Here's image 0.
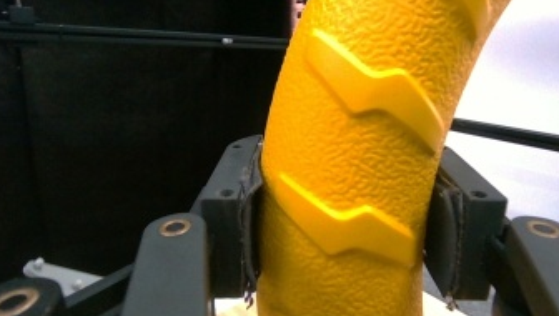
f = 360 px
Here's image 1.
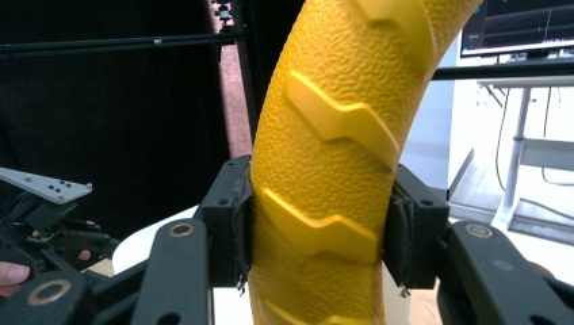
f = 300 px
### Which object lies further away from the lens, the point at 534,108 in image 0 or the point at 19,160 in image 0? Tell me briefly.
It's the point at 534,108 in image 0.

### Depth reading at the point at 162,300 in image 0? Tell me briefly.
About 5.5 centimeters.

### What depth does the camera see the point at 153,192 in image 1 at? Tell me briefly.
Its depth is about 127.7 centimeters.

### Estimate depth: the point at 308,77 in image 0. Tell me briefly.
Roughly 7.1 centimeters.

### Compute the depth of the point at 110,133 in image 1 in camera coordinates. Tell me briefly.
About 112.5 centimeters from the camera.

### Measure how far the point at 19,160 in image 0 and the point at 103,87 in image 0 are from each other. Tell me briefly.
That's roughly 27.7 centimeters.

